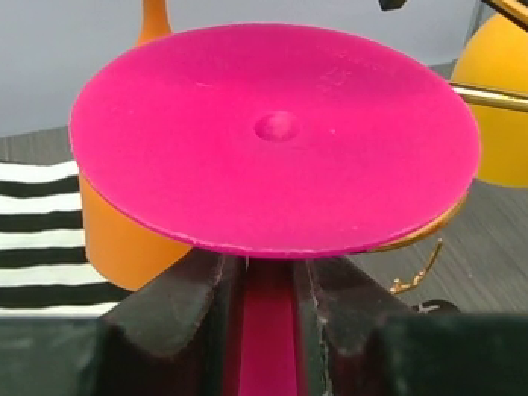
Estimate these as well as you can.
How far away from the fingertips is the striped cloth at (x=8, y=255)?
14.5 inches
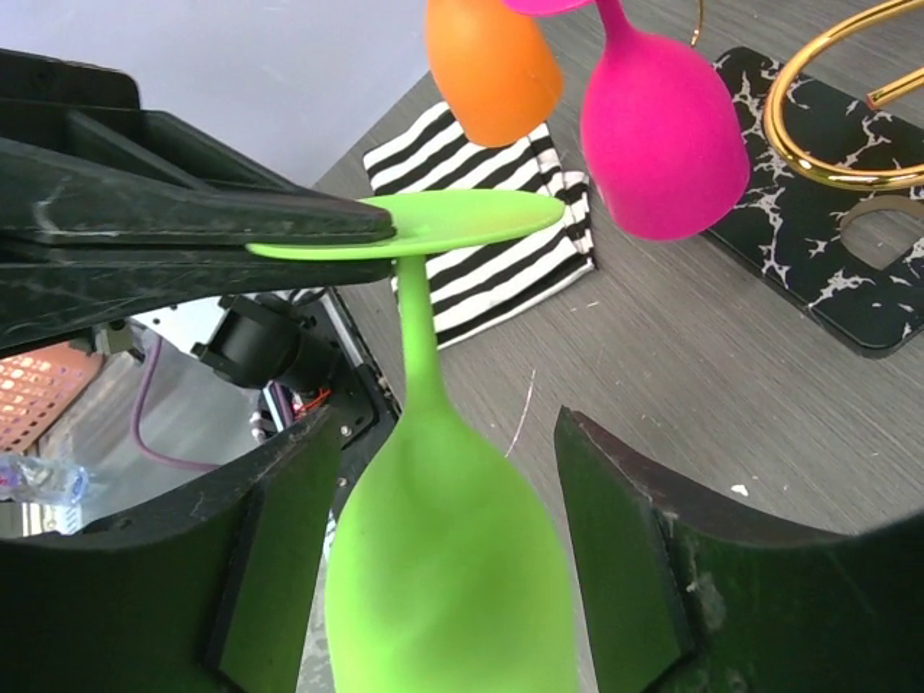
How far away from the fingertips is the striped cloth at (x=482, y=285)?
15.5 inches
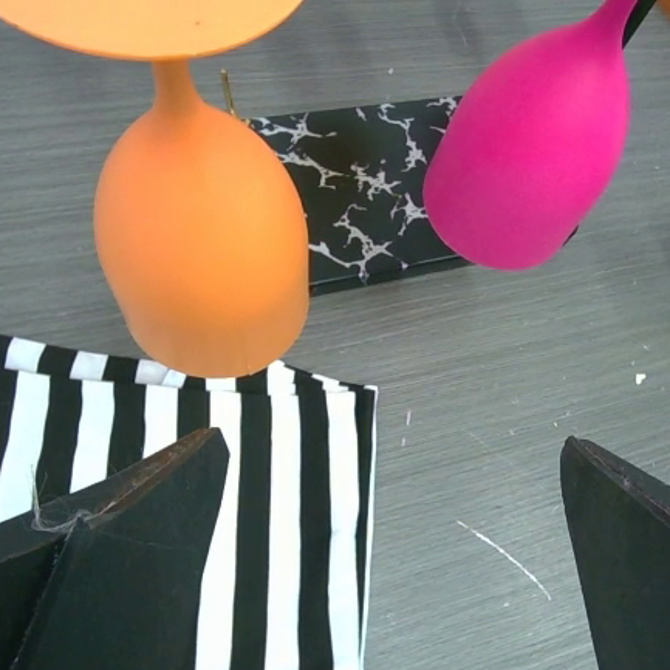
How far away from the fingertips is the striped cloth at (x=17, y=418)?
11.7 inches
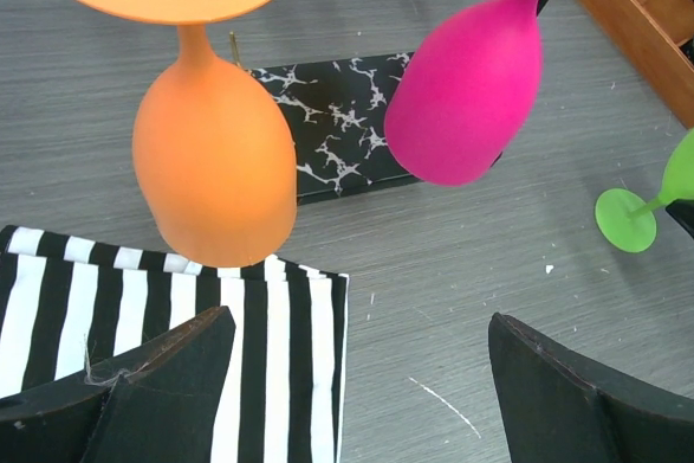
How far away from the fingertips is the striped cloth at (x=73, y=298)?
11.7 inches
